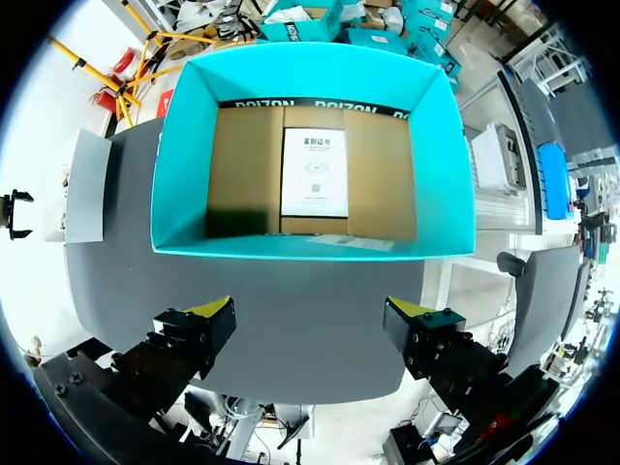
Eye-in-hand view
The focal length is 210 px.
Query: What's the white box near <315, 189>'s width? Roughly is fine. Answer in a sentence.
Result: It measures about 11 centimetres.
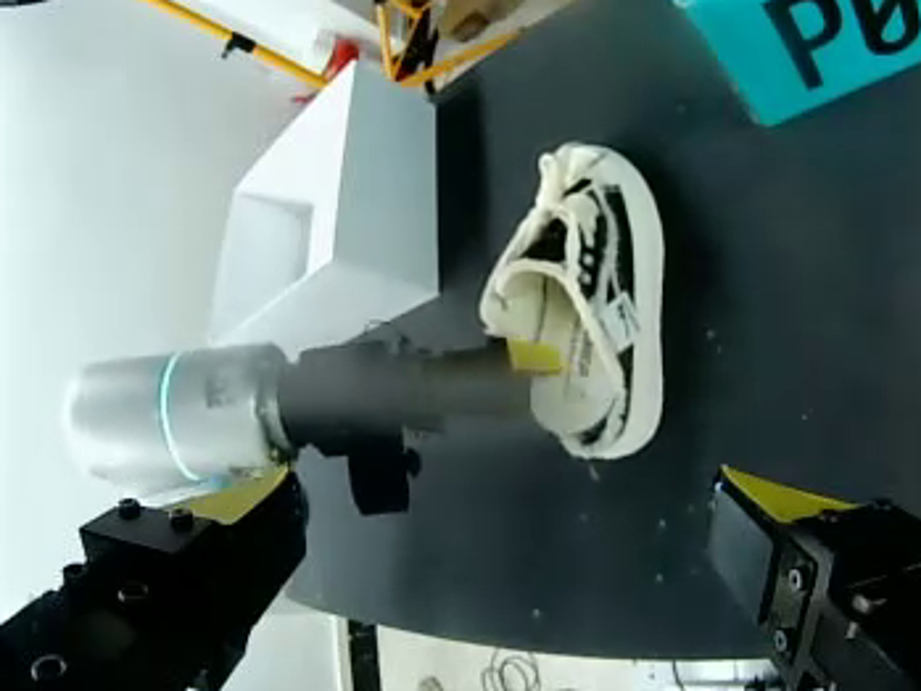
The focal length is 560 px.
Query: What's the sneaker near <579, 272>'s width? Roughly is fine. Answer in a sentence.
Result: It measures about 13 centimetres.
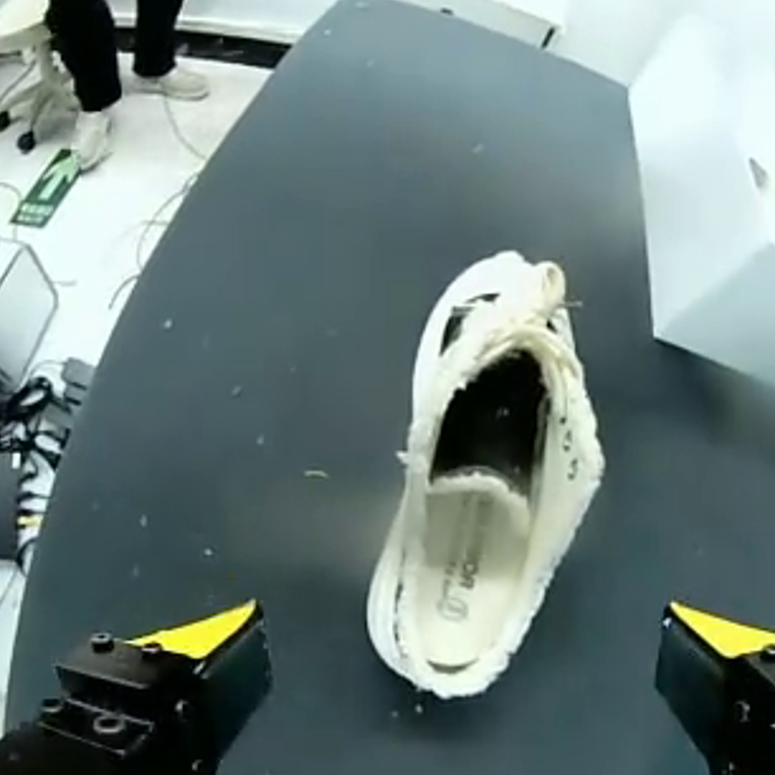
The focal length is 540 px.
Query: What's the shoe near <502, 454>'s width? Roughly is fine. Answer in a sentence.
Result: It measures about 9 centimetres.
